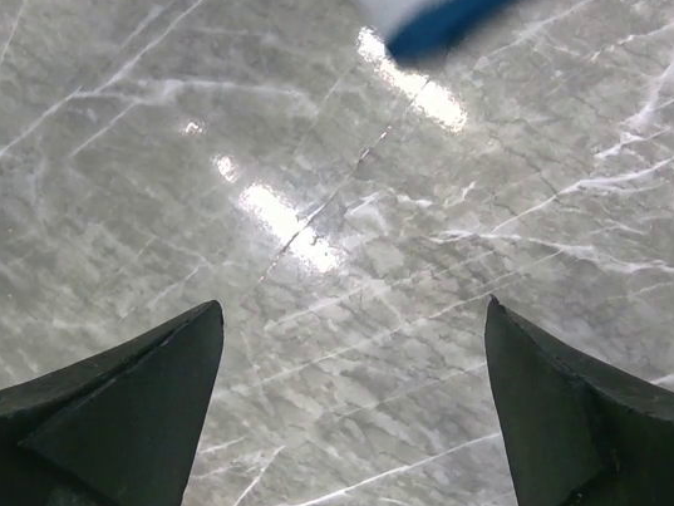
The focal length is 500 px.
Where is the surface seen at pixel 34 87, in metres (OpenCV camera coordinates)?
(-0.189, -0.104, 0.319)

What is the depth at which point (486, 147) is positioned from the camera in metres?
0.25

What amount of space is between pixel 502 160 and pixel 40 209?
288 mm

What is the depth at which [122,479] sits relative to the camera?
0.306ft

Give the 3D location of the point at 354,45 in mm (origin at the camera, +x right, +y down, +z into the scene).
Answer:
(9, -109, 259)

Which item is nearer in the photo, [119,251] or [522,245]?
[522,245]

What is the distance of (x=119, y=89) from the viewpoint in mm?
302

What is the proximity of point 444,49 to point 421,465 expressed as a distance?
22.6 cm

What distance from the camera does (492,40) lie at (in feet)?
0.79

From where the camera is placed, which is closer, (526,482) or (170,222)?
(526,482)

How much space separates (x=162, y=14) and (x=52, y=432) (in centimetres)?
27.6

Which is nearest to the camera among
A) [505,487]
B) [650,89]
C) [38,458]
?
[38,458]

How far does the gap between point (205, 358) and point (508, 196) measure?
17.5 cm

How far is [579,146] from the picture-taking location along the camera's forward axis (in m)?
0.23

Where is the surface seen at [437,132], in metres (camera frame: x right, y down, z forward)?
(0.052, -0.062, 0.252)

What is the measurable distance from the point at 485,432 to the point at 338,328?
0.10 meters

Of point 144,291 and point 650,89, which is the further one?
point 144,291

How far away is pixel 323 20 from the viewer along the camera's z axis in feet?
0.86

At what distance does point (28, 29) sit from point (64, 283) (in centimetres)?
15.9

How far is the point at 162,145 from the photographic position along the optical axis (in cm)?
29.8

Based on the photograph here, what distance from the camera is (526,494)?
108mm

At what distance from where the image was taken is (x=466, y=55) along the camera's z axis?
24.4 centimetres

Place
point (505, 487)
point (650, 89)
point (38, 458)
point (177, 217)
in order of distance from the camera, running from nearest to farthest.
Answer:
point (38, 458) < point (650, 89) < point (505, 487) < point (177, 217)
